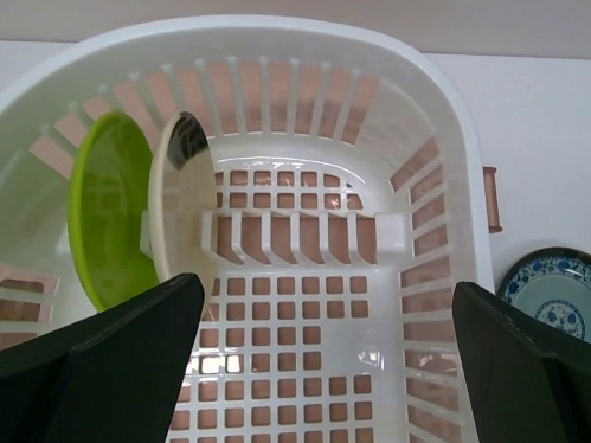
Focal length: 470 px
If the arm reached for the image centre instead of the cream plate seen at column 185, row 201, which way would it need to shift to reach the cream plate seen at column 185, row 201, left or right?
left
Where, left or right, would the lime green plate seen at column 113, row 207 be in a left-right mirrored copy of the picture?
right
